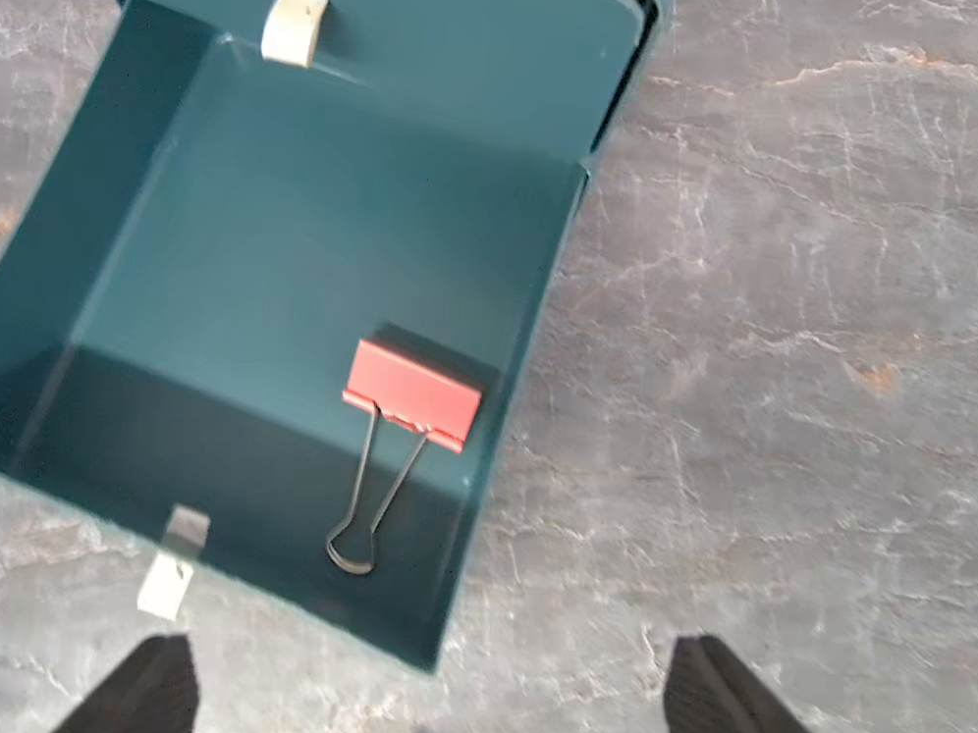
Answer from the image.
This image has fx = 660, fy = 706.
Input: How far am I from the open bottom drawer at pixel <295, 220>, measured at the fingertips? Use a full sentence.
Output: The straight-line distance between the gripper tips and the open bottom drawer at pixel <295, 220> is 22.3 cm.
